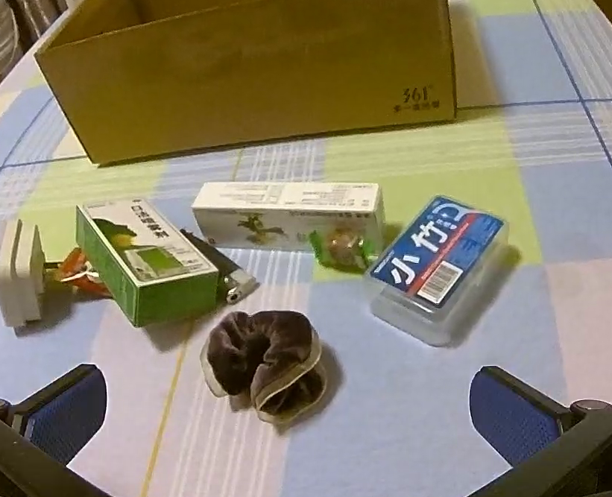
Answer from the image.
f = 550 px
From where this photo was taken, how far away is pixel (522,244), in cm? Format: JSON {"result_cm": 33.6}
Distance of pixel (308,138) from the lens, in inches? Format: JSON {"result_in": 18.1}
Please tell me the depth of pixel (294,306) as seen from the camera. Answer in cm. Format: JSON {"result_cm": 34.2}
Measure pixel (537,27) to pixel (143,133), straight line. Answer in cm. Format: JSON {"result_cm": 40.6}
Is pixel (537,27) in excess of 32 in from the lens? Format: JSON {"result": false}
